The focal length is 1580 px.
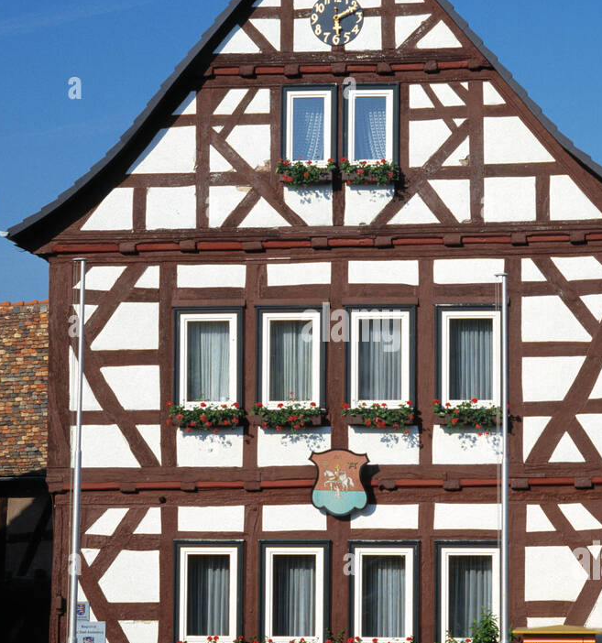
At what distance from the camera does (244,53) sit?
2396 cm

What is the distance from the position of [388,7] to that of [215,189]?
3761mm

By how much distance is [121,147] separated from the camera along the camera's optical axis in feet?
77.7

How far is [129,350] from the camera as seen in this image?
23.6m

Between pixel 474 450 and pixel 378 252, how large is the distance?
10.6ft

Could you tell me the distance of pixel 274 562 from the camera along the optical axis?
2296cm

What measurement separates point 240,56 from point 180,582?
25.9ft

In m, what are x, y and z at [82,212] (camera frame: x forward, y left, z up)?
(24.04, 3.30, 1.65)

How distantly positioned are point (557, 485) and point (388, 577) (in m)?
2.77

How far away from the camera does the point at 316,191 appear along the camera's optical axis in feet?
77.5

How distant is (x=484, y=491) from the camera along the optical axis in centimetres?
2263

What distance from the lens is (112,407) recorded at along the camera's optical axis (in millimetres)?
23525

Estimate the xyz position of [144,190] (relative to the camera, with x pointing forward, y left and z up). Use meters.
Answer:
(23.92, 2.35, 1.96)

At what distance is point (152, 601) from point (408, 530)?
387cm

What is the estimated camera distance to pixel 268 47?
23978mm

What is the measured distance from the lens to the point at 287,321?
77.0 feet

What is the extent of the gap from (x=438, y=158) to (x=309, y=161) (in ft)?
6.30

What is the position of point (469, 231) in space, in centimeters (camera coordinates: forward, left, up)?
(2309, -246, 132)
